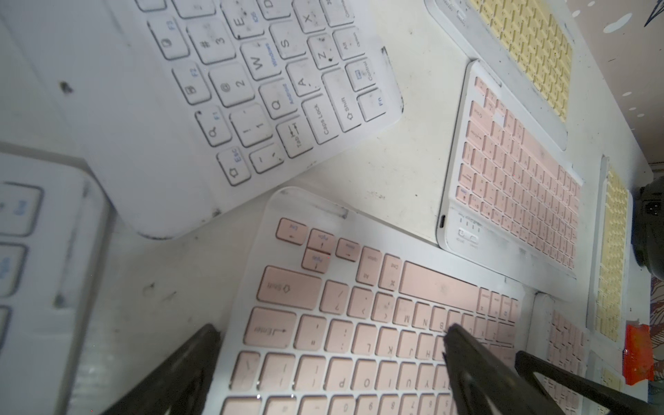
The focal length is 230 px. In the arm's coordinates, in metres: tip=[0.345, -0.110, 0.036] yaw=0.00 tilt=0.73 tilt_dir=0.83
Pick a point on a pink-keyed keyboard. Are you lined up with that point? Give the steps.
Pink-keyed keyboard: pixel (351, 298)
Spot straight below the gripper: (309, 316)
Offset right in the image ~ 0.026 m
Offset up in the image ~ 0.003 m
Image right, in the arm's axes = (cos(yaw), sin(yaw)) = (cos(0.00), sin(0.00)) = (1.000, 0.000)
Image up, in the arm's axes = (-sin(yaw), cos(yaw)) = (0.000, 1.000)
Move = offset right * image right + offset up * image up = 0.026 * (1.000, 0.000) + 0.003 * (0.000, 1.000) = (0.026, 0.003) m
Target = tip + move = (0.345, -0.110) + (0.026, 0.003) = (0.371, -0.107) m
Length of the move = sqrt(0.026**2 + 0.003**2) = 0.026 m
Lined up (within 0.02 m)? 0.026 >= 0.02, so no
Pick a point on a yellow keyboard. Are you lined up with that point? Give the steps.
Yellow keyboard: pixel (522, 23)
Spot straight below the gripper: (309, 316)
Offset right in the image ~ 0.224 m
Offset up in the image ~ 0.221 m
Image right, in the arm's axes = (cos(yaw), sin(yaw)) = (cos(0.00), sin(0.00)) = (1.000, 0.000)
Image up, in the arm's axes = (-sin(yaw), cos(yaw)) = (0.000, 1.000)
Move = offset right * image right + offset up * image up = 0.224 * (1.000, 0.000) + 0.221 * (0.000, 1.000) = (0.224, 0.221) m
Target = tip + move = (0.345, -0.110) + (0.224, 0.221) = (0.569, 0.111) m
Length of the move = sqrt(0.224**2 + 0.221**2) = 0.315 m
Lined up (within 0.02 m)? 0.315 >= 0.02, so no
